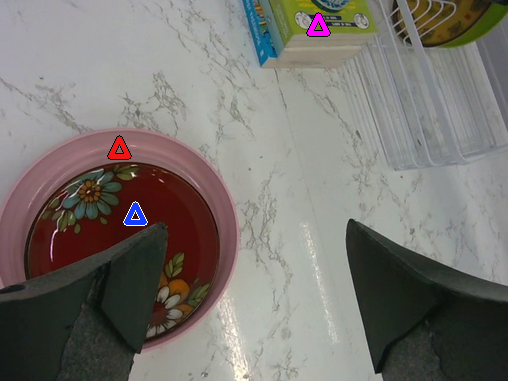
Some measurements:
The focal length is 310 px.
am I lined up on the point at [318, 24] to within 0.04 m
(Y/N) N.
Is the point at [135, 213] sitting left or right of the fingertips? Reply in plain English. From what I can see, left.
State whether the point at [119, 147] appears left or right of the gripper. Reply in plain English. The answer is left.
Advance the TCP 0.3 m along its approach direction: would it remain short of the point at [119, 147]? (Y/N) N.
